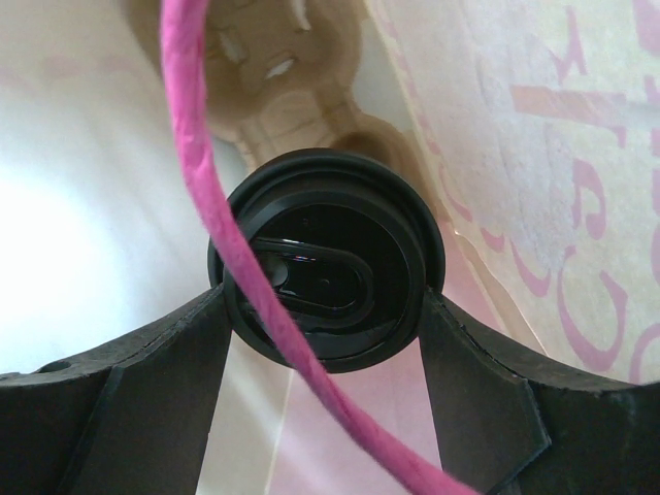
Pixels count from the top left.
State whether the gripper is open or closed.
The gripper is closed around a round black object.
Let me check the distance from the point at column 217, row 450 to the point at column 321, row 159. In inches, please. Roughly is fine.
10
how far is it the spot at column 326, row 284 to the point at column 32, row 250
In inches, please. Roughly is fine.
8
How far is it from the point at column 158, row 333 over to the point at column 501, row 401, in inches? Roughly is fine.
3
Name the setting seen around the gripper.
Inside a pale paper bag with pink print
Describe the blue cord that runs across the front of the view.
The cord running across the front of the view is pink, not blue.
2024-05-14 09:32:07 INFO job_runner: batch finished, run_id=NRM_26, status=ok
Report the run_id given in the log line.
The run_id in the log line is NRM_26.
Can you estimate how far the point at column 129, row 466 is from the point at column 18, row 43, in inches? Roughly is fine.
10
